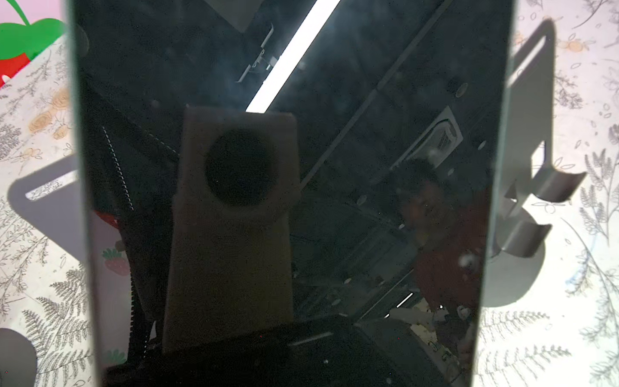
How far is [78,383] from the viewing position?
0.190 meters

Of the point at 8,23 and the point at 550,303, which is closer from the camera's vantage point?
the point at 550,303

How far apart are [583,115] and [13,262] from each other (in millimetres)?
479

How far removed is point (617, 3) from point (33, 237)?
0.561m

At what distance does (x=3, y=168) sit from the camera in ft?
0.995

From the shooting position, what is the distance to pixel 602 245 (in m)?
0.180

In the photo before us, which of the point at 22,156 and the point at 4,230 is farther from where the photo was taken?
the point at 22,156

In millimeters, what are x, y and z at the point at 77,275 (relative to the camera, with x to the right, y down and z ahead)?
(-187, 62, 229)

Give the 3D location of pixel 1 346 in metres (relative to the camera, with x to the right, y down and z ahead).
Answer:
(-0.233, 0.108, 0.212)

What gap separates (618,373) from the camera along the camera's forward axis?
0.491 ft

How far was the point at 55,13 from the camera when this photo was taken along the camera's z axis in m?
0.429

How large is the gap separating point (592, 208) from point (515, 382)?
0.397 feet

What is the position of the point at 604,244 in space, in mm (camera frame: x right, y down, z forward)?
(187, 31, 180)

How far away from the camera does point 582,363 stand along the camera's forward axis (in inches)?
6.06

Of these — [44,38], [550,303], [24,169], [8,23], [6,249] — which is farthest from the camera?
[44,38]

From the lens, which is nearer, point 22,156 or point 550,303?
point 550,303

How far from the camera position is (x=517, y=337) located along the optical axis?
6.46 inches

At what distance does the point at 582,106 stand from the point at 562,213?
0.094 metres

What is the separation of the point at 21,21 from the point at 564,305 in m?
0.645

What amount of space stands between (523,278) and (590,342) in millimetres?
42

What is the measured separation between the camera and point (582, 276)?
0.174m

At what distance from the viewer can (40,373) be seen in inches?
7.79

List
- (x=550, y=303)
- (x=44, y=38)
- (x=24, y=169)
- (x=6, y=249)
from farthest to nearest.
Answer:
(x=44, y=38) > (x=24, y=169) > (x=6, y=249) > (x=550, y=303)
